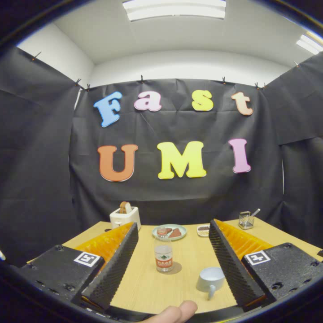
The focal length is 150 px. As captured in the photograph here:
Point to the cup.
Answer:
[210, 280]

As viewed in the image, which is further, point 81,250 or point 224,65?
point 224,65

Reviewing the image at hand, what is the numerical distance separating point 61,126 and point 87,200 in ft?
2.380

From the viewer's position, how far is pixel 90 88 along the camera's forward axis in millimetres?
1195

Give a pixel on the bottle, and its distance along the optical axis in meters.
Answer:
[163, 252], 0.366 meters

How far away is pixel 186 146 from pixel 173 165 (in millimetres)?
193

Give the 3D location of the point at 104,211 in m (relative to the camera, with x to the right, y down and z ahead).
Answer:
(-0.438, 0.424, 0.990)

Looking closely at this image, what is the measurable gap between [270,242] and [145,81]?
1632 millimetres

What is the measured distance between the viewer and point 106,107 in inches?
45.53

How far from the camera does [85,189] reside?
1025 millimetres

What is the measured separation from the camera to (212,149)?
105.0 cm

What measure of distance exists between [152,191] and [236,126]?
2.908 feet

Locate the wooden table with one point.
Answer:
(146,287)

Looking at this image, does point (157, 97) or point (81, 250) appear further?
point (157, 97)

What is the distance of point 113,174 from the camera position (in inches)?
41.10

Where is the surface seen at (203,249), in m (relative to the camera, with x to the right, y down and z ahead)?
(0.174, 0.442, 0.515)

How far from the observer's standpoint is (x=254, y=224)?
0.681 meters

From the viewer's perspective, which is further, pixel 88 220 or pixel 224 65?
pixel 224 65

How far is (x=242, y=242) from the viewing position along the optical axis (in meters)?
0.084

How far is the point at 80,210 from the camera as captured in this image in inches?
39.47
